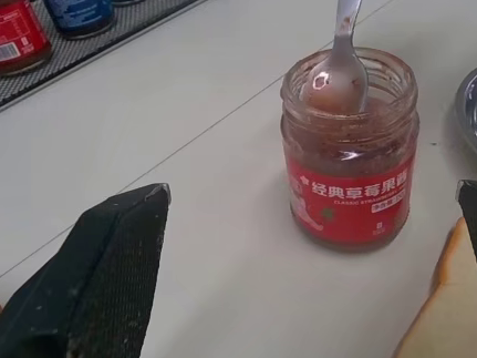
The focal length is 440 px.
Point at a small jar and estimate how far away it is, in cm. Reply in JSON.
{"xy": [349, 161], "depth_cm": 17.1}
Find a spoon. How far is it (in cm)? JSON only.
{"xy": [334, 89], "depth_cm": 17.3}
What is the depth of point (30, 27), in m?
0.363
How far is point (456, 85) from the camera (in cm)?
29.3
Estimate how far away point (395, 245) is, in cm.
20.7
